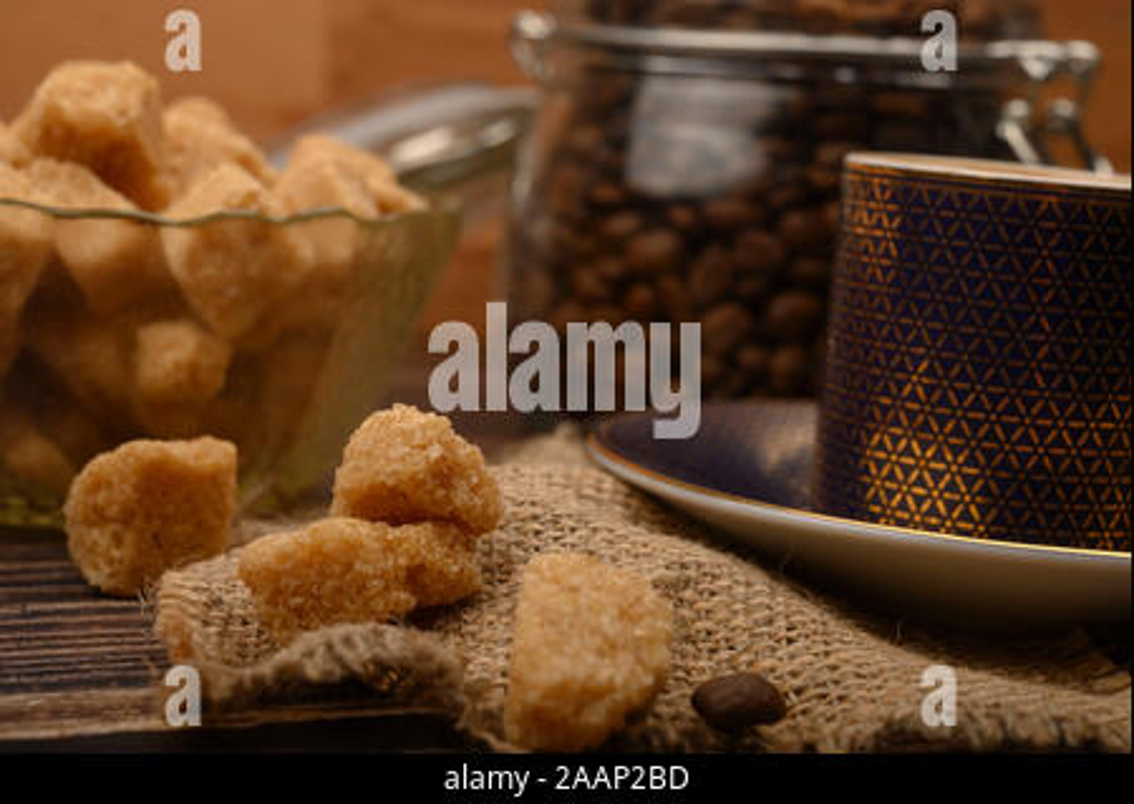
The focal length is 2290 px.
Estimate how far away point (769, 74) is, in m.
0.39
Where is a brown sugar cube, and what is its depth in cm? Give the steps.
Pixel: (356, 573)
Endpoints: (245, 583), (475, 560)
Apparent size = √((475 - 245)² + (583 - 560)²) = 231 px
Actual size ≈ 2.8 cm
Distance from the camera = focal length × actual size / apparent size = 2290 × 2.8 / 231 = 27.8 cm
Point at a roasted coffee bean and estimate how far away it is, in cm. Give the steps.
Pixel: (739, 701)
Endpoints: (691, 699), (784, 704)
Apparent size = √((784 - 691)² + (704 - 699)²) = 93 px
Actual size ≈ 1.1 cm
Distance from the camera = focal length × actual size / apparent size = 2290 × 1.1 / 93 = 27.1 cm
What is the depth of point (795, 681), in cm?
28.2
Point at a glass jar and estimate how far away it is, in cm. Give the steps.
Pixel: (737, 167)
Endpoints: (515, 228), (1094, 66)
Apparent size = √((1094 - 515)² + (228 - 66)²) = 601 px
Actual size ≈ 10.3 cm
Distance from the camera = focal length × actual size / apparent size = 2290 × 10.3 / 601 = 39.2 cm
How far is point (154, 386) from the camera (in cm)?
32.9
